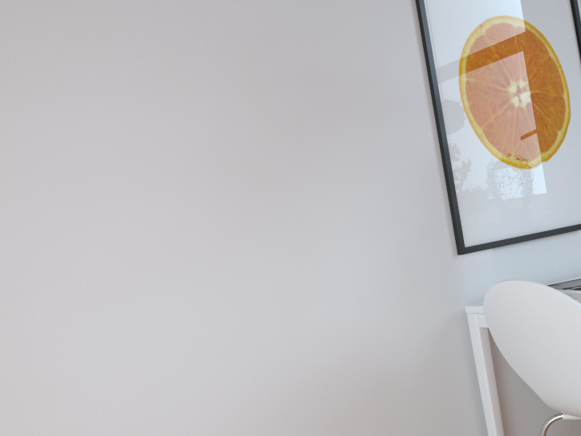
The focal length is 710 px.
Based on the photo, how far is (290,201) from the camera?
2.02 meters

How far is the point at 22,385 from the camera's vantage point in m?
1.61

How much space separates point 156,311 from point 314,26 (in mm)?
966

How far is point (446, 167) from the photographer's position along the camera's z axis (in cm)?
232

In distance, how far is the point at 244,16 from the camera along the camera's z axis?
6.59ft

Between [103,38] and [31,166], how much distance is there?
0.38 metres

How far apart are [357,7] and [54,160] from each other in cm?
106

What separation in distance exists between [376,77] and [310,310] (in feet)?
2.49

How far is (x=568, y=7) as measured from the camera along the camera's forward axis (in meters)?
2.72

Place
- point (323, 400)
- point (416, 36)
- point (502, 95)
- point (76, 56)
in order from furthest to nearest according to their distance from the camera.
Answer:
point (502, 95) > point (416, 36) > point (323, 400) > point (76, 56)

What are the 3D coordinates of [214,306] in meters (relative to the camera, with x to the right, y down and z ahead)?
(-0.20, 0.23, 1.87)

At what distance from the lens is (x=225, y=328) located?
6.17 feet

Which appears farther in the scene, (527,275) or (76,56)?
(527,275)

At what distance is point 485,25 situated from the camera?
248cm

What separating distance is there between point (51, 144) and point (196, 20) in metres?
0.53

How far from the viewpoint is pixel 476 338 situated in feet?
7.40

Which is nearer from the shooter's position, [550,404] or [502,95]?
[550,404]

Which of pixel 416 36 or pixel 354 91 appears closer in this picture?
pixel 354 91

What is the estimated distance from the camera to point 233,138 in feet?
6.41

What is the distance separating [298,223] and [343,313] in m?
0.30

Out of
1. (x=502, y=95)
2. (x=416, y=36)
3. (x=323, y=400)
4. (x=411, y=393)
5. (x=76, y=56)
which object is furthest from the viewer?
(x=502, y=95)

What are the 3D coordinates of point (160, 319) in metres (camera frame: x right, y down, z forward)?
(-0.33, 0.26, 1.79)

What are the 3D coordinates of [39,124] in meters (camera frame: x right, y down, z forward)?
(-0.60, -0.22, 1.69)
